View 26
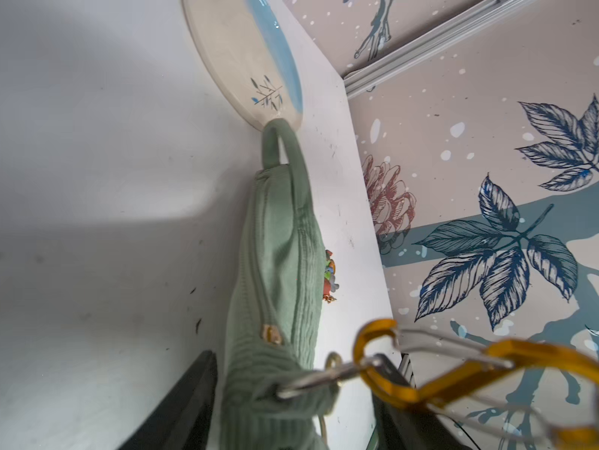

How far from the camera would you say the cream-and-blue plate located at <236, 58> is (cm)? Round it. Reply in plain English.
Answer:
Looks like 28 cm.
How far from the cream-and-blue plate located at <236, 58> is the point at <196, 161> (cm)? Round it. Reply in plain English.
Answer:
14 cm or so.
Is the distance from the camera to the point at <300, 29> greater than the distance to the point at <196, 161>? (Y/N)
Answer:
Y
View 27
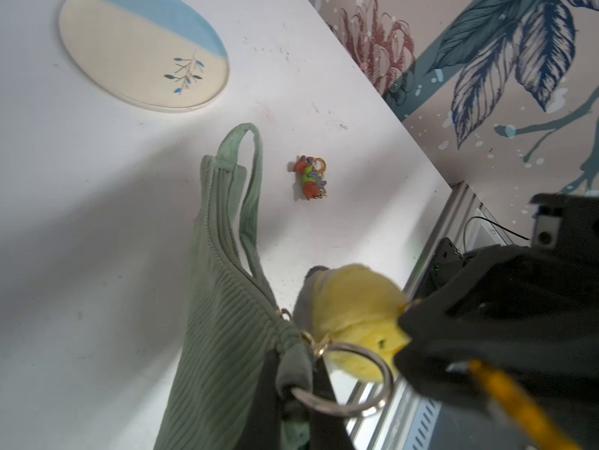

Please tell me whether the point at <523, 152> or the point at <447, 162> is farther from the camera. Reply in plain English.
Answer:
My answer is the point at <447, 162>.
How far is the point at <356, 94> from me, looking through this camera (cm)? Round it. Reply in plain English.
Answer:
Approximately 57 cm.
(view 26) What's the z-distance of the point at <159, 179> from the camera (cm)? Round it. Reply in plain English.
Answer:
Depth: 18 cm.
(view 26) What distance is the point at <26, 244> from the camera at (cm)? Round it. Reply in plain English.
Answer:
It's about 12 cm away.
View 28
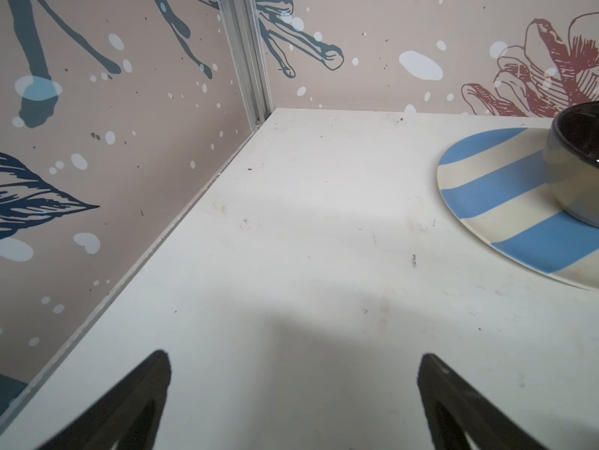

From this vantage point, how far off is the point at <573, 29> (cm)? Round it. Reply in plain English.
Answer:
Around 30 cm.
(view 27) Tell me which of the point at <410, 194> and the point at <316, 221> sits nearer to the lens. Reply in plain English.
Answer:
The point at <316, 221>, it seems.
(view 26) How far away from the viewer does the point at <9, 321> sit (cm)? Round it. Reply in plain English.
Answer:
11 cm or so.
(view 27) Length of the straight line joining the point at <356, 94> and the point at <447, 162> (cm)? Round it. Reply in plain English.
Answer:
Around 31 cm.
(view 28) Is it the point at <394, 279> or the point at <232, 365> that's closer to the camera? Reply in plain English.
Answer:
The closer one is the point at <232, 365>.
